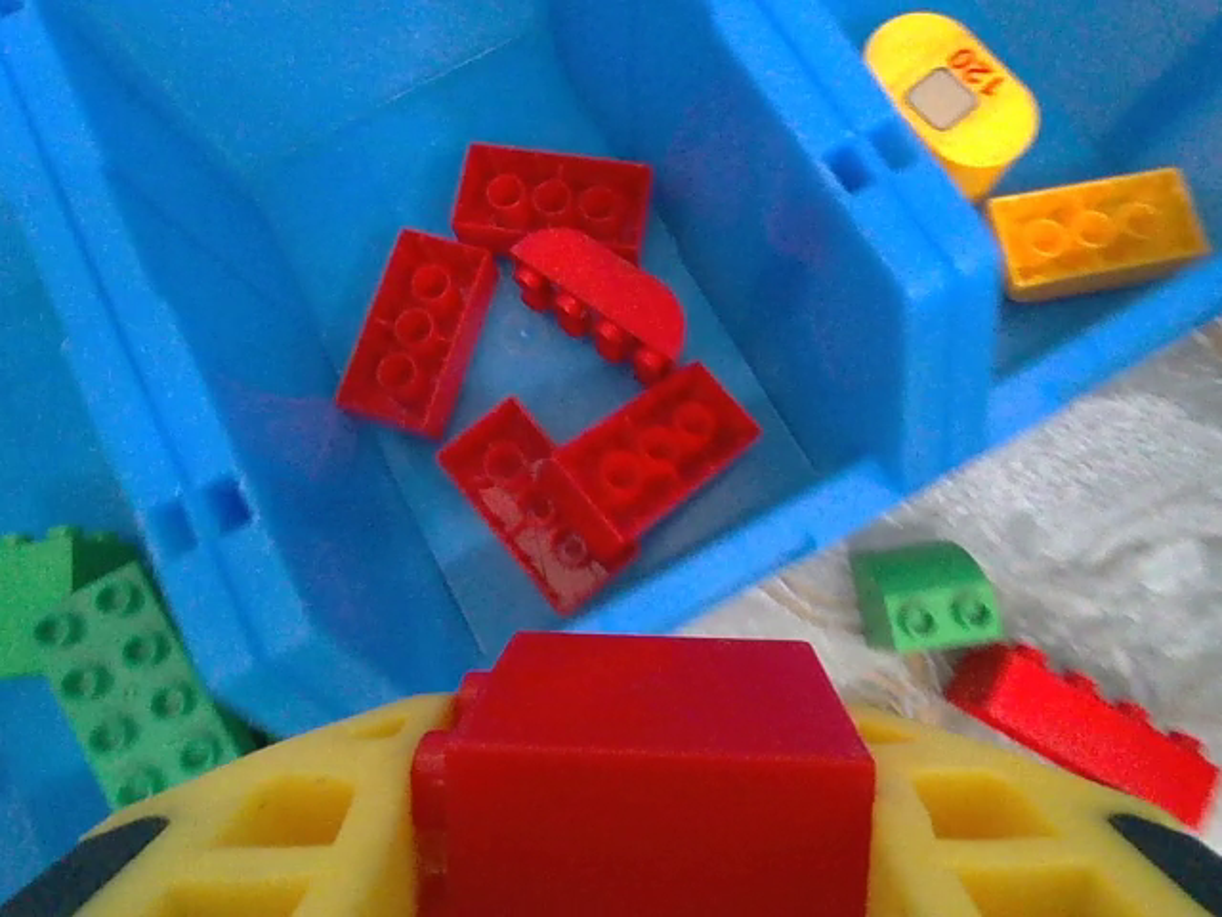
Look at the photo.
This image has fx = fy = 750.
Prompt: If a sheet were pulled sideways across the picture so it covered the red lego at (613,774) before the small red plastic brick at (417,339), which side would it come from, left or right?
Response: Right

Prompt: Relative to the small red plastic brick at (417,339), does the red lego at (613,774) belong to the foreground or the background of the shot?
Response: The foreground

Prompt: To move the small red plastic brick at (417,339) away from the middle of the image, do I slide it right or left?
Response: Left

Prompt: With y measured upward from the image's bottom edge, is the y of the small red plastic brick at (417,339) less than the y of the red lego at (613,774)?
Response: No

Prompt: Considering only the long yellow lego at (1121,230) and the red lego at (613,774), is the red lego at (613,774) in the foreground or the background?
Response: The foreground

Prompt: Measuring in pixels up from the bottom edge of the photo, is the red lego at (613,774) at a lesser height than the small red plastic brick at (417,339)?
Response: Yes

